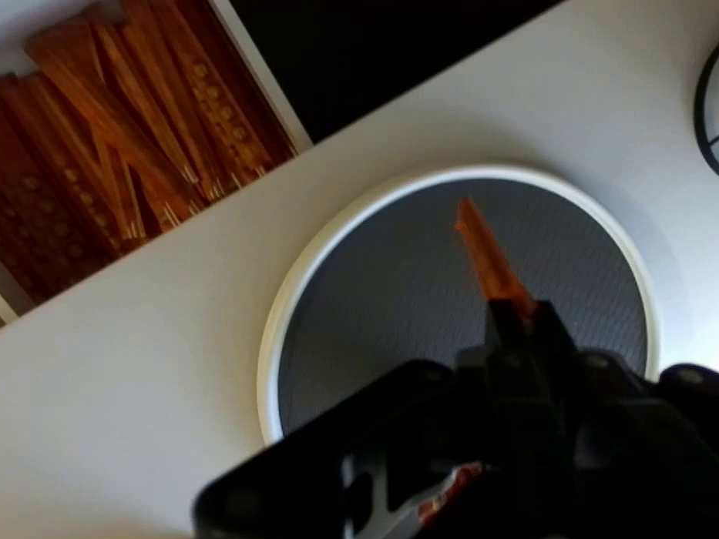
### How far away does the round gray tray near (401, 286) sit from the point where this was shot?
567 mm.

